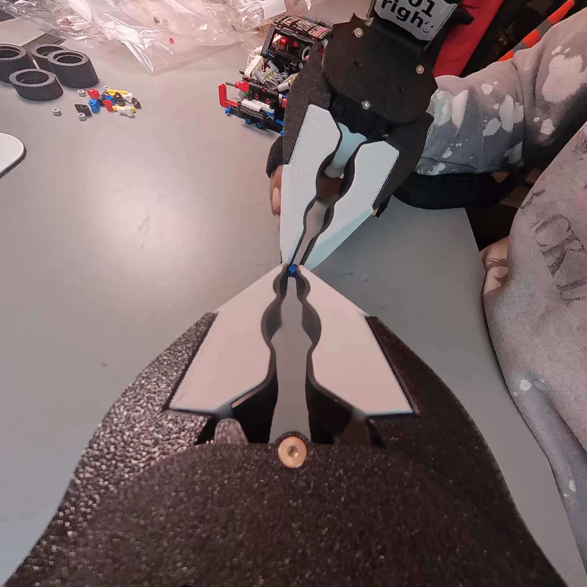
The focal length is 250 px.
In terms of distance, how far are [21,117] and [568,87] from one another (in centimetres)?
55.4

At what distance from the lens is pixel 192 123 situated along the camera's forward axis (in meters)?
0.308

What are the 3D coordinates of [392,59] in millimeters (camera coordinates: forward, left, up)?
(152, -61, 145)

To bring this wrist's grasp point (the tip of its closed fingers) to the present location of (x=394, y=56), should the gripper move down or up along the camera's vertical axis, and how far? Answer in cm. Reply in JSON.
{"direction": "up", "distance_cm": 13.2}

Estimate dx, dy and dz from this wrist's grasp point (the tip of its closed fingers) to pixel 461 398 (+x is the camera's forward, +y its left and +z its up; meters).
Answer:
(0.038, -0.130, -0.096)

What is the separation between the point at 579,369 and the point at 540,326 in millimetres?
37

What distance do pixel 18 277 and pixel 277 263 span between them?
7.67 inches

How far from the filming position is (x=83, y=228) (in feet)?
0.694

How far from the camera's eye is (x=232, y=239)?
23.2 cm

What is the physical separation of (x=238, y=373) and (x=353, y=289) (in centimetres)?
17.1

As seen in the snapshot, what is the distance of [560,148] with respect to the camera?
0.881 feet

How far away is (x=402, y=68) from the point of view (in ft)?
0.502

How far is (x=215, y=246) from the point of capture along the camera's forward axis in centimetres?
22.5

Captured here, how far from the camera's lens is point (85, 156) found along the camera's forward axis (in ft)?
0.829

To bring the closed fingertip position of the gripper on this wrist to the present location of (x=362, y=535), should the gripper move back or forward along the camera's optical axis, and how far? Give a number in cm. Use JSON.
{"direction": "back", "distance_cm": 11.2}

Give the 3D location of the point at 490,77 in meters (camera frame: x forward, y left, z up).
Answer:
(0.265, -0.213, 0.233)

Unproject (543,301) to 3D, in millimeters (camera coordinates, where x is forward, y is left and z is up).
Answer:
(203, -206, -6)

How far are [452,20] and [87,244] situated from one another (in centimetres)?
111.5

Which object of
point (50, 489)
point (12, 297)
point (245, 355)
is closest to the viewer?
point (245, 355)

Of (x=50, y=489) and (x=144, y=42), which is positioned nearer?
(x=50, y=489)

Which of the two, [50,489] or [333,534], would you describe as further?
[50,489]

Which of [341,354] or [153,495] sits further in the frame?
[341,354]

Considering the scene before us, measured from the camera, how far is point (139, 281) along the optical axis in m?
0.197

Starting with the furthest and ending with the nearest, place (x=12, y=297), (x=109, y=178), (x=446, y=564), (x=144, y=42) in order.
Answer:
(x=144, y=42), (x=109, y=178), (x=12, y=297), (x=446, y=564)

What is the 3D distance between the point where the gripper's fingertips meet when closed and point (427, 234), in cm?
20.3

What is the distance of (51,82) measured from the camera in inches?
11.04

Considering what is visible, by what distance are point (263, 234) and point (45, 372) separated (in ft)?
0.616
